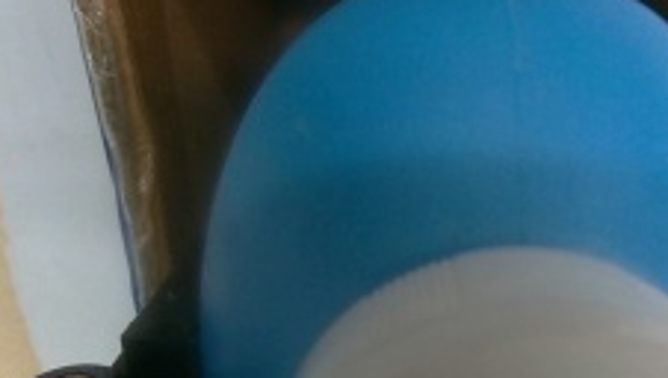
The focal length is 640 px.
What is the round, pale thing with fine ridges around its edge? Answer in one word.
Cap

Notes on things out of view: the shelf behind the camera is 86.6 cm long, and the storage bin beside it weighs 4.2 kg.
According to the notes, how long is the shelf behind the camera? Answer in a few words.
86.6 cm long

The blue bottle at [483, 175] — depth in cm? Reply in plain English.
About 8.0 centimeters.

Which has the lower depth value, pixel [181, 264] or pixel [341, 252]? Reply in plain English.
Pretty sure it's pixel [341, 252].

So how far is the blue bottle at [483, 175] from pixel [72, 231] in cm? Reply in plain English.
~25.3 centimeters

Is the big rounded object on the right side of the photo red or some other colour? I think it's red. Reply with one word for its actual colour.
Blue

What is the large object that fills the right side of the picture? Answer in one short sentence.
It looks like a plastic bottle seen from close to its top.

